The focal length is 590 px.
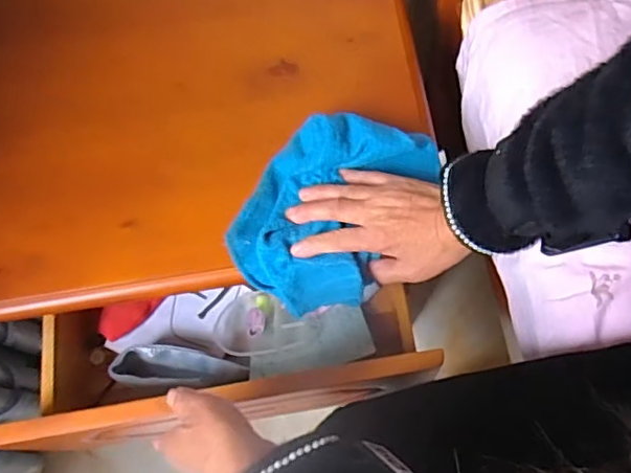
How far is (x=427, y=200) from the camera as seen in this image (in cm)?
48.0

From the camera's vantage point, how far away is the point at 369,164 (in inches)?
21.16

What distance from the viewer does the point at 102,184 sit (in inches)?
22.83

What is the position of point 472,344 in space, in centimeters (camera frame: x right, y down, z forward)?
(26.5, 18.3, 97.2)

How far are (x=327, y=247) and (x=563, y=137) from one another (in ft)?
0.742

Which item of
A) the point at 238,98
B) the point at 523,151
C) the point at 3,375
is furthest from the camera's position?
the point at 3,375

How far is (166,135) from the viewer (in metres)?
0.599

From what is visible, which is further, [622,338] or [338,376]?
[338,376]

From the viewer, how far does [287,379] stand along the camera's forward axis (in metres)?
0.529

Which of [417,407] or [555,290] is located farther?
[555,290]

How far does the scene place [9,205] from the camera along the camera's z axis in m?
0.576

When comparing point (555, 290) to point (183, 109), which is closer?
point (555, 290)

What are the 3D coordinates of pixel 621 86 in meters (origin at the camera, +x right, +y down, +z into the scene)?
(0.158, -0.078, 0.293)

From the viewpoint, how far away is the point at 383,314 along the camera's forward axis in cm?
69.4

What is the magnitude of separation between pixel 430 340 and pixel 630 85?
2.381 feet

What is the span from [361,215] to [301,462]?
0.735 feet

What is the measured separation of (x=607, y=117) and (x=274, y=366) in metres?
0.455

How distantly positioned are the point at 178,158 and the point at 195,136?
2.9 centimetres

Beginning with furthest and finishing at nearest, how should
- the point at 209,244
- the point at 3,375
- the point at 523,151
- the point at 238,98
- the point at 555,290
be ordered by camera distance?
the point at 3,375 > the point at 238,98 > the point at 209,244 > the point at 555,290 > the point at 523,151

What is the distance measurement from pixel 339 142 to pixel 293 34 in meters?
0.166

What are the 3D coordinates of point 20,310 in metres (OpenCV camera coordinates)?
(-0.263, 0.066, 0.542)

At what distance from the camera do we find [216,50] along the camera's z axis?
0.621m

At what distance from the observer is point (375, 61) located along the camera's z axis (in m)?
0.602
